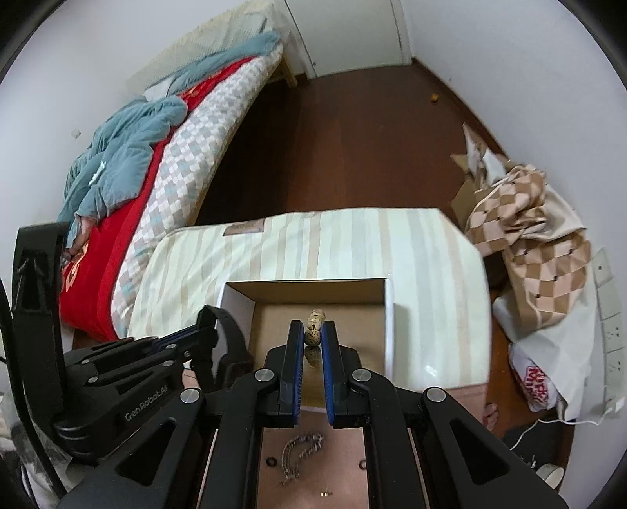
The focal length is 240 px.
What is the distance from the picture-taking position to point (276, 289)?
25.7cm

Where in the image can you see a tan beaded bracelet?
(316, 327)

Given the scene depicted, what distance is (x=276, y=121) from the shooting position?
1.387 metres

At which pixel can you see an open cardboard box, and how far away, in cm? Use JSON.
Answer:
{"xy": [306, 285], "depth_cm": 23.9}

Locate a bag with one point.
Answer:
[535,382]

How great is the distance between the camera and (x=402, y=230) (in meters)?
0.289

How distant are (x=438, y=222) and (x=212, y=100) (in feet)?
3.110

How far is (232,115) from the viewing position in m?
0.732

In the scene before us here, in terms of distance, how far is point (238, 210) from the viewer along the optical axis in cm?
107.1

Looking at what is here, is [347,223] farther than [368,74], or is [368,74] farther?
[368,74]

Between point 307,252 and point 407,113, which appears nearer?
point 307,252

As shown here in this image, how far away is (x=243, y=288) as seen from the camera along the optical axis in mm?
267

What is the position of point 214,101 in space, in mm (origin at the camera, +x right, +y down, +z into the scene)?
(-381, -645, 731)

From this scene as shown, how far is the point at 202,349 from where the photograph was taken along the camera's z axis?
164mm

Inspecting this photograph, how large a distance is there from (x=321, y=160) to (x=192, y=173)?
2.208 ft

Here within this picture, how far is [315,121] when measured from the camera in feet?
4.105

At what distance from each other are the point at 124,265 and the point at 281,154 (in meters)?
1.000

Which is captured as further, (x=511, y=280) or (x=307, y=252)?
(x=511, y=280)

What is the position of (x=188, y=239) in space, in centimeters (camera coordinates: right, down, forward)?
(-23.5, -5.1, 41.9)

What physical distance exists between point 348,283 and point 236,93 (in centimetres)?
98.6
